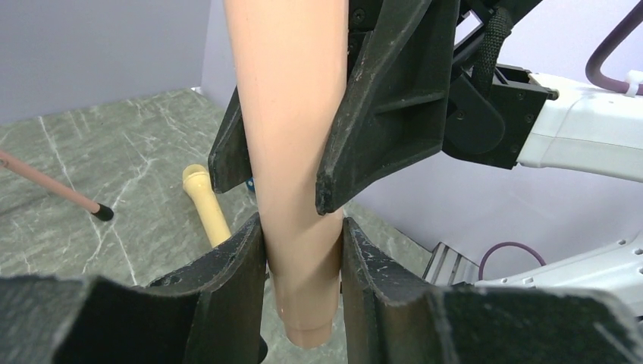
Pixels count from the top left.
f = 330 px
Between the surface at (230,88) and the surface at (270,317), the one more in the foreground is the surface at (270,317).
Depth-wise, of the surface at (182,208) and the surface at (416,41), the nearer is the surface at (416,41).
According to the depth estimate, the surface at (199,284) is 7.3 centimetres from the camera.
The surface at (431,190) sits 65.0 centimetres from the camera.
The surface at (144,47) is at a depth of 67.5 centimetres.
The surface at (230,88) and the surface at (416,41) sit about 76.2 centimetres from each other.
